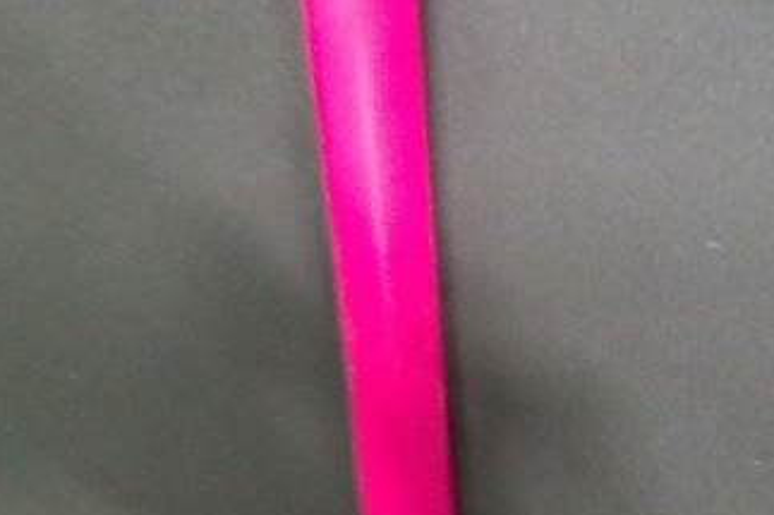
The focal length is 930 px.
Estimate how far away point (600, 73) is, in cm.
13.3
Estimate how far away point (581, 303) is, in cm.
14.5
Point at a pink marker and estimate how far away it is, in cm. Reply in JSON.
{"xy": [360, 3], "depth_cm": 11.8}
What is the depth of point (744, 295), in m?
0.141
